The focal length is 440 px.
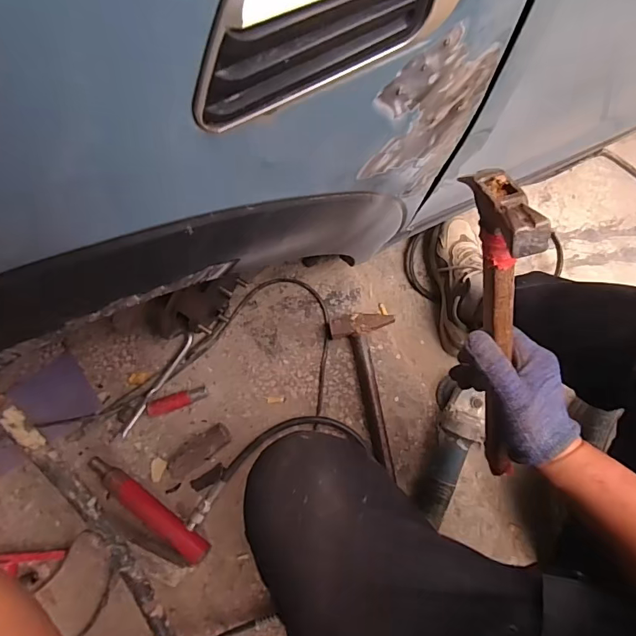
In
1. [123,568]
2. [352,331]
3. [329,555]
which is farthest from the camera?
[352,331]

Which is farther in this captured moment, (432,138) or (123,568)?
(123,568)

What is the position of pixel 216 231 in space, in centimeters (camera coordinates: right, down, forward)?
(-8.1, -7.0, 35.9)

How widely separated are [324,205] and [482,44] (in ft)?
0.592

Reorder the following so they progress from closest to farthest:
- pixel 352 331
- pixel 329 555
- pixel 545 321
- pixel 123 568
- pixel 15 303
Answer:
pixel 15 303 < pixel 329 555 < pixel 123 568 < pixel 545 321 < pixel 352 331

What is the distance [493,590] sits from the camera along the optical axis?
1.280 feet

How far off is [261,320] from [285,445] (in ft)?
1.331

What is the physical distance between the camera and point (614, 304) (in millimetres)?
467

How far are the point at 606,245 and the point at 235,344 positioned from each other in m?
0.807

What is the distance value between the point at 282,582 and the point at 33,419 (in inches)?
24.33

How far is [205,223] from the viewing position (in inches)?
13.70

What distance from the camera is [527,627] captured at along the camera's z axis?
37.0cm

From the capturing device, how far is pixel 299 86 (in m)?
0.263

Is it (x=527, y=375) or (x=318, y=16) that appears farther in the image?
(x=527, y=375)

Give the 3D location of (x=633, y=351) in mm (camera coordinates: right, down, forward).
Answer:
(327, 34, 436)

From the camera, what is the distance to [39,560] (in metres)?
0.817

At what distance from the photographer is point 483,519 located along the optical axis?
758 mm

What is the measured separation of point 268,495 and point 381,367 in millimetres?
400

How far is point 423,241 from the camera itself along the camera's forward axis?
0.880 meters

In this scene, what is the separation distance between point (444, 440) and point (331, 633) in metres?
0.379

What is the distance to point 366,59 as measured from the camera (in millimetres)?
265

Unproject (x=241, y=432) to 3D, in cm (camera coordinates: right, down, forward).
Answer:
(-14.2, 21.3, 83.4)

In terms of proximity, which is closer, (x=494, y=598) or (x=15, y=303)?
(x=15, y=303)
